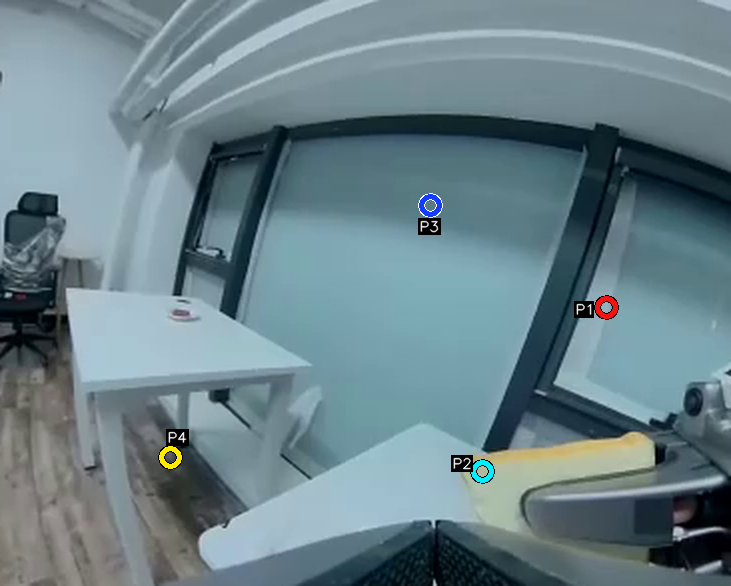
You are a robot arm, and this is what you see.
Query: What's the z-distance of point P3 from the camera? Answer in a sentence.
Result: Point P3 has a depth from the camera of 115.6 centimetres.
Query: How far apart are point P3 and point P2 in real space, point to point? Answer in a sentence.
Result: The distance separating point P3 and point P2 is roughly 112.3 centimetres.
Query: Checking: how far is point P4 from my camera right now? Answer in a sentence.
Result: In this image, the depth of point P4 is roughly 129.1 centimetres.
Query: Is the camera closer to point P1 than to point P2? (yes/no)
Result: No
